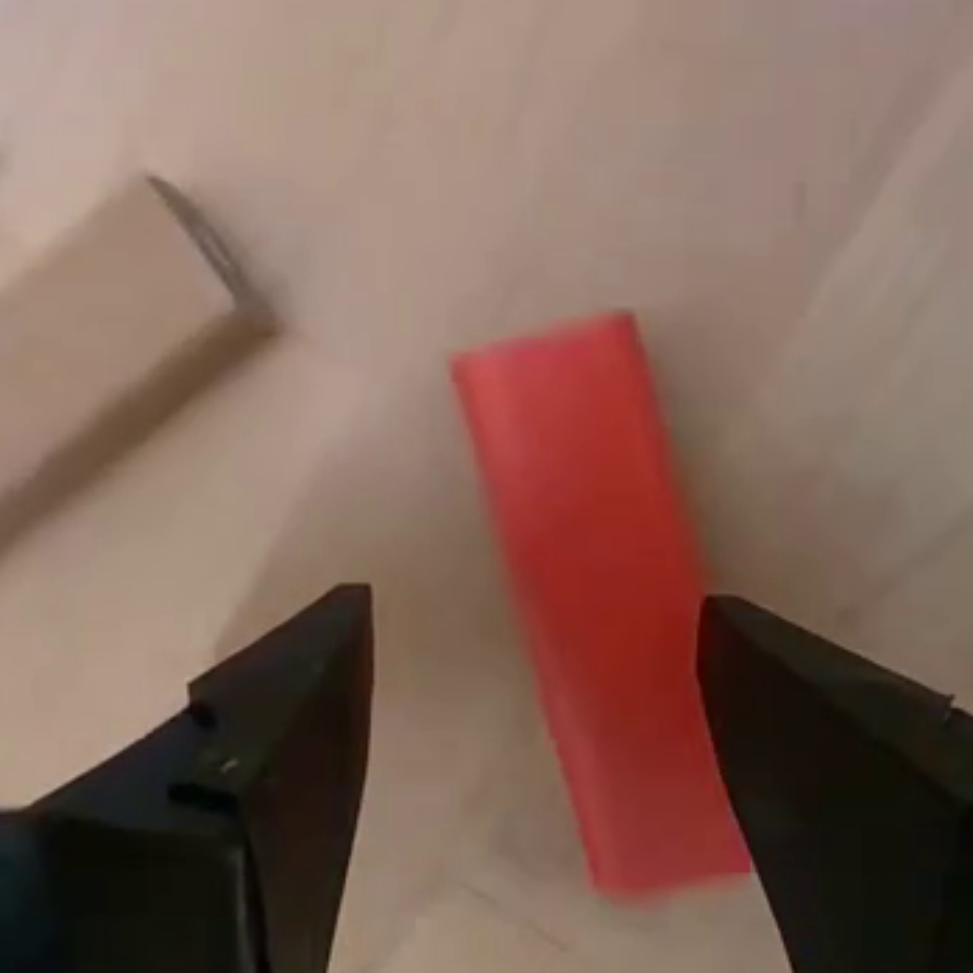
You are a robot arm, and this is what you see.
Prompt: Once the photo is flipped left to right, which side of the frame holds the tan block at pixel (x=9, y=391), left or right?
(1) left
(2) right
Response: 2

Prompt: Were this image turned on its side counterclockwise, would the tan block at pixel (x=9, y=391) be shown below or above the red block at pixel (x=598, y=586)?
(1) below
(2) above
Response: 1

